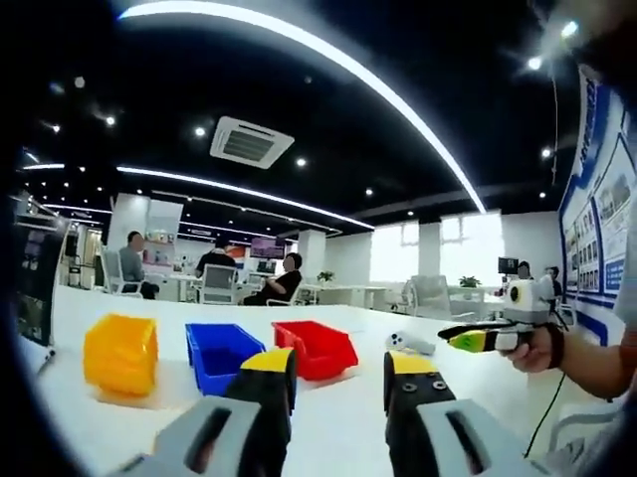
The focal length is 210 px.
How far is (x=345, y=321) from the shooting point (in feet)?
2.896

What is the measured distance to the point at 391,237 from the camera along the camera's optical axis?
18.164 feet

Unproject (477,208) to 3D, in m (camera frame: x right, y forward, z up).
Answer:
(3.334, 3.946, 1.137)

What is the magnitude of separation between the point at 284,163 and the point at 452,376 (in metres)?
3.398

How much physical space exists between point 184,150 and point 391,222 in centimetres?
507.0

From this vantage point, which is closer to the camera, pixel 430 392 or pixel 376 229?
pixel 430 392

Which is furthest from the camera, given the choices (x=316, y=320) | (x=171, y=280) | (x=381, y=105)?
(x=171, y=280)

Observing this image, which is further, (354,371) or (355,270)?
(355,270)

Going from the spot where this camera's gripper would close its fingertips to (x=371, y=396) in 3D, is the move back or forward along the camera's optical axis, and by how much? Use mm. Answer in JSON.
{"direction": "forward", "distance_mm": 158}

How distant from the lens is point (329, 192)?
4.116 m

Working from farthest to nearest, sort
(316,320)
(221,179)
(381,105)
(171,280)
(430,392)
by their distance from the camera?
(221,179) > (171,280) > (381,105) > (316,320) > (430,392)

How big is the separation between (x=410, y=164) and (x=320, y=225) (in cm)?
324.5

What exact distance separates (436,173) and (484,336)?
3.663 metres

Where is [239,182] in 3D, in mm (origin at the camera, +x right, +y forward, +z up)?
(-1780, 3517, 1419)

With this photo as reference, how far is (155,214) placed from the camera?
9.122 ft

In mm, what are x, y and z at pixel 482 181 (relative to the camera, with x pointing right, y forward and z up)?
(2696, 2922, 1375)

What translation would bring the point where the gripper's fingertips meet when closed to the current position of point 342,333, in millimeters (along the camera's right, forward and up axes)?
(22, 283, -105)

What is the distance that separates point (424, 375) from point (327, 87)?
2.378 meters

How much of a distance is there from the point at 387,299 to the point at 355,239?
7.788 feet

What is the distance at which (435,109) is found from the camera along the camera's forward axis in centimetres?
170.8

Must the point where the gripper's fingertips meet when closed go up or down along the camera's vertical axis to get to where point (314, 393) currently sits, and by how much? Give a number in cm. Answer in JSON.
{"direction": "down", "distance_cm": 16.8}

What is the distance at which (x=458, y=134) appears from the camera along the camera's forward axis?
201.5 cm

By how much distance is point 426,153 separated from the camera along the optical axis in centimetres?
263.6

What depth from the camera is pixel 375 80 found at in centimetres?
127.8

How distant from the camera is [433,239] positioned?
4731 millimetres

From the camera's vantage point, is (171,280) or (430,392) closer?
(430,392)

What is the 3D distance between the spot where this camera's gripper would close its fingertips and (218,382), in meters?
0.204
